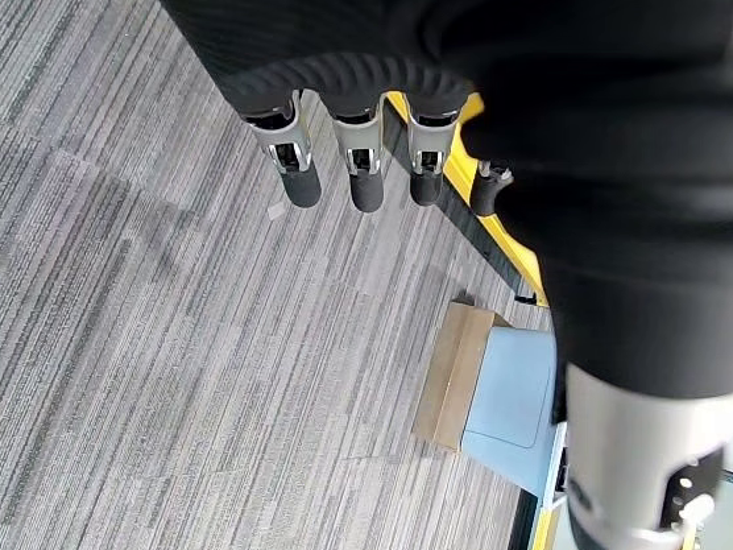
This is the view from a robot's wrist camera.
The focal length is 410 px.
Under 37 cm from the camera, the surface at column 152, row 362? Write 1 for yes and 0 for no.
=> 0
Give me the range from the camera to the surface at column 62, row 487.
=> I'd estimate 49 cm.
What's the camera depth reading for the surface at column 8, row 466?
=> The surface at column 8, row 466 sits about 45 cm away.
How far does the camera sit from the surface at column 520, row 426?
=> About 91 cm from the camera.
the surface at column 87, row 67 or the surface at column 509, row 346 nearer to camera
=> Going with the surface at column 87, row 67.
What's the distance from my viewpoint to the surface at column 214, row 467?
=> Maybe 64 cm.
Between the surface at column 152, row 362 and the surface at column 214, row 467, how far is it?
=> The distance is about 21 cm.
